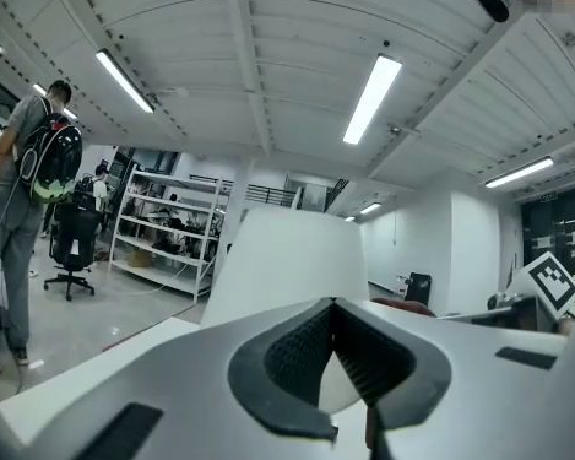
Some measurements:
Question: Is the point at (359,125) nearer to the point the photo was taken from than the point at (410,297)?
(A) Yes
(B) No
Answer: A

Question: Depth reading at the point at (384,214)?
(A) 4.60 meters
(B) 20.28 meters
(C) 12.37 meters
(D) 7.55 meters
Answer: A

Question: Estimate the camera's range to the point at (319,74).
(A) 1.58 meters
(B) 0.80 meters
Answer: A

Question: Tell me the distance between the camera and the point at (327,131).
(A) 2.58 meters
(B) 1.20 meters
Answer: A

Question: What's the distance from my viewpoint to the point at (216,90)?
(A) 4.00 meters
(B) 0.56 meters
(C) 1.07 meters
(D) 2.07 meters
Answer: D

Question: What's the camera's distance to the point at (308,63)?
(A) 1.47 meters
(B) 2.74 meters
Answer: A

Question: Estimate the real-world distance between the point at (327,131) and the point at (410,297).
(A) 0.81 meters
(B) 3.33 meters
(C) 1.64 meters
(D) 6.76 meters
Answer: B

